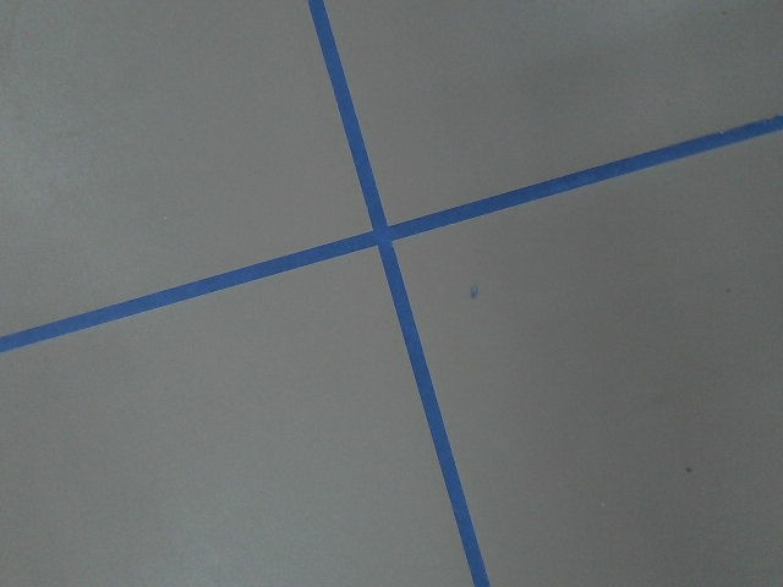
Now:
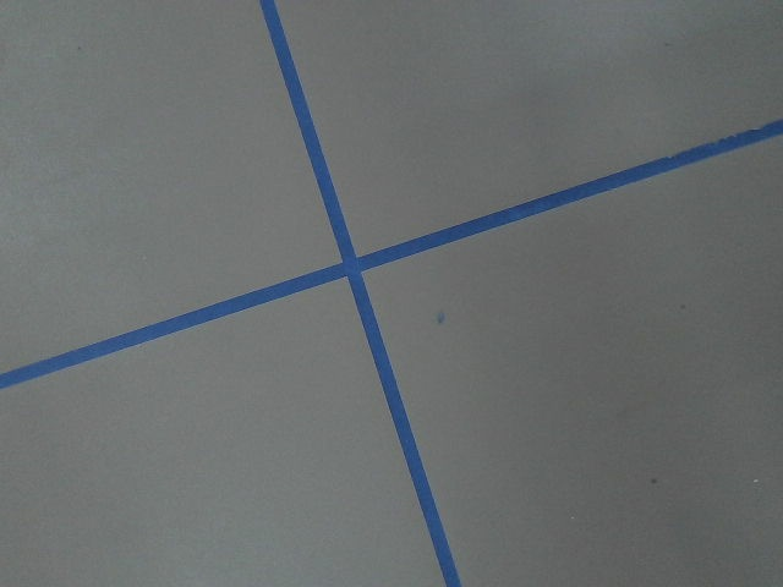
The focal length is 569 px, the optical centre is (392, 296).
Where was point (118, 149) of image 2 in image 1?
[139, 102]
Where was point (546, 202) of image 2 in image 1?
[589, 175]
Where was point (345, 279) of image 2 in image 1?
[375, 248]
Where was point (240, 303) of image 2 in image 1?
[264, 270]
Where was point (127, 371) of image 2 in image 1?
[144, 336]
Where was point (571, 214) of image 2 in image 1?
[616, 189]
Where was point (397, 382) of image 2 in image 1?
[425, 357]
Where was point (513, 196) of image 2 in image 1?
[555, 167]
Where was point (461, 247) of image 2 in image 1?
[499, 219]
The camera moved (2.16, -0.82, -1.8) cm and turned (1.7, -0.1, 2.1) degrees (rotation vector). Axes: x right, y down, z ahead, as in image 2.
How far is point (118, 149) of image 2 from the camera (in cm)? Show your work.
Match in image 1: (139, 102)
Lens distortion: small
With the camera's turn undone = (139, 102) rotated by (-1.7, 0.1, -2.1) degrees = (136, 130)
Parallax in y = 130 - 149 = -19 px
Pixels from centre = 130 - 296 = -166 px
Depth = (focal length * move down - pixels from centre * move ahead) / parallax = (569 * (-0.82) - (-166) * (-1.8)) / (-19) = (-466.58 - 298.8) / (-19) = -765.38 / (-19) = 40.3 cm
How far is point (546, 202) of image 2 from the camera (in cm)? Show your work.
Match in image 1: (589, 175)
Lens distortion: small
With the camera's turn undone = (589, 175) rotated by (-1.7, 0.1, -2.1) degrees = (585, 185)
Parallax in x = 585 - 546 = 39 px
Pixels from centre = 585 - 392 = 193 px
Depth = (focal length * move right - pixels from centre * move ahead) / parallax = (569 * 2.16 - 193 * (-1.8)) / 39 = (1229.04 - (-347.4)) / 39 = 1576.44 / 39 = 40.4 cm
